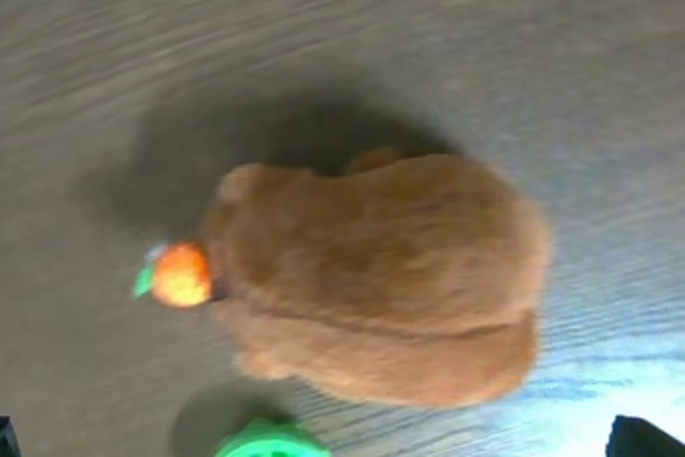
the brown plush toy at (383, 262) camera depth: 17.1 centimetres.
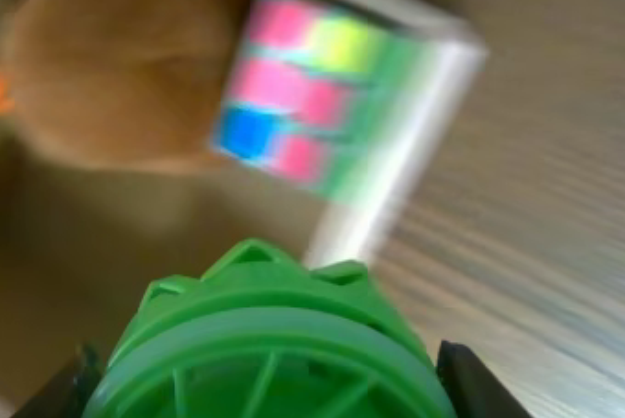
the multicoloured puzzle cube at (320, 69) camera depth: 19.1 centimetres.
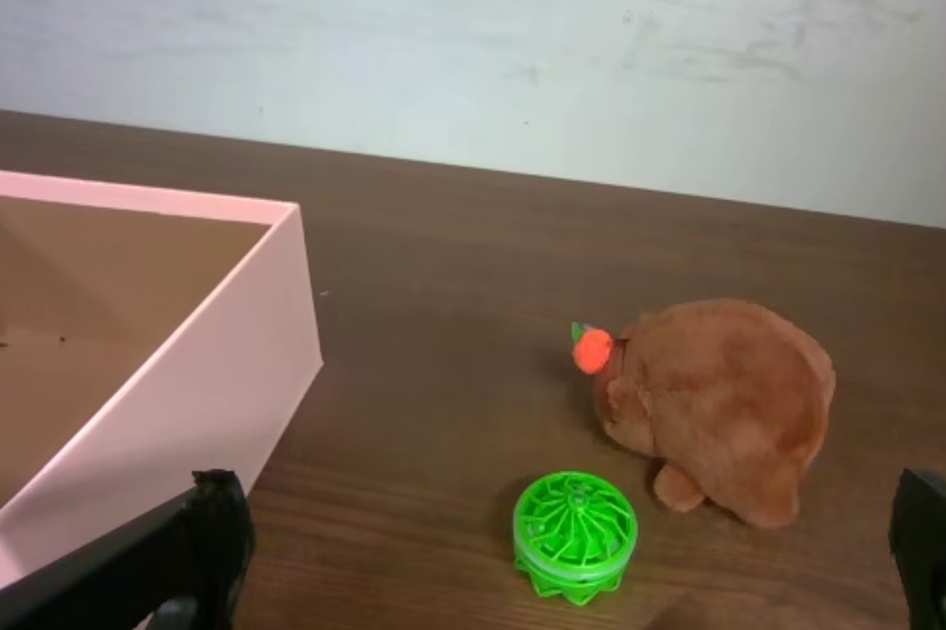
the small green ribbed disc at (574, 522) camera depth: 25.6 centimetres.
